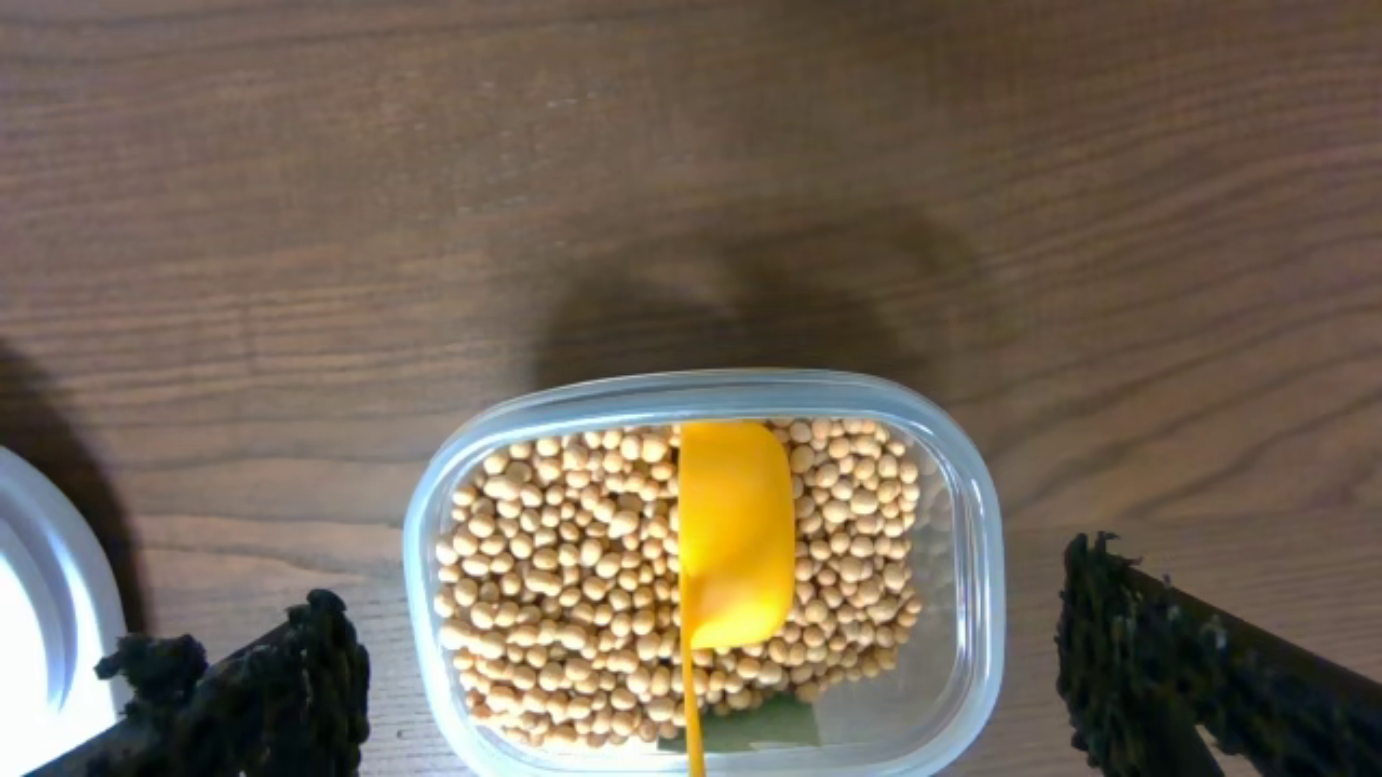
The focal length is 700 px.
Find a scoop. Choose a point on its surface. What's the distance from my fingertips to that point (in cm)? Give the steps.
Where the fingertips would meet: pixel (683, 642), depth ≈ 9.5 cm
Scoop: pixel (735, 529), depth ≈ 19.5 cm
Forward = object depth - fingertip depth = 19.5 - 9.5 = 10.0 cm
Right of the fingertips ≈ 1.4 cm
Down from the fingertips ≈ 0.5 cm
Distance = √(forward² + right² + down²) = √(10.0² + 1.4² + 0.5²) = 10.1 cm
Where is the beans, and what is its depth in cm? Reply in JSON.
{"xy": [562, 564], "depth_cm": 20.0}
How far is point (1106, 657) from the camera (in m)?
0.083
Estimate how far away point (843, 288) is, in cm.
24.7
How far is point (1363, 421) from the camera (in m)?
0.247
